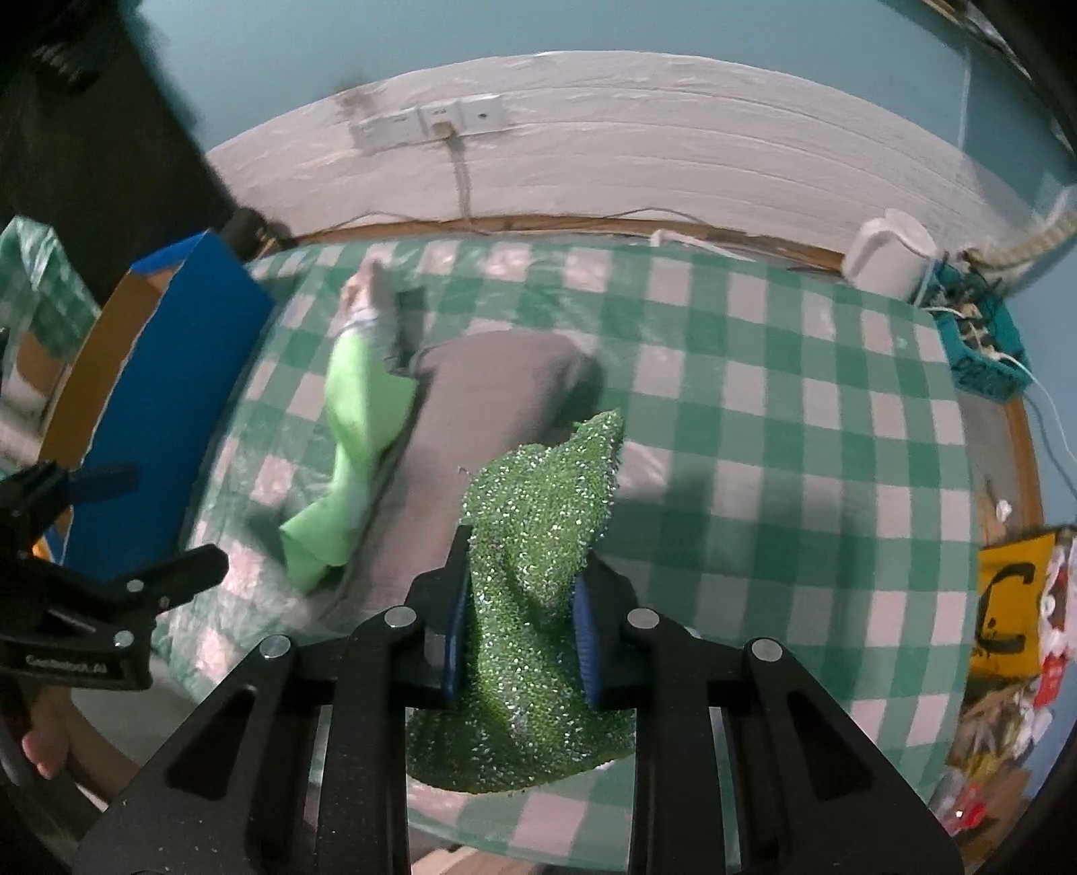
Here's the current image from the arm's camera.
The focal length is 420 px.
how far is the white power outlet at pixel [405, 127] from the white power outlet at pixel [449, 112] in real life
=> Around 106 millimeters.
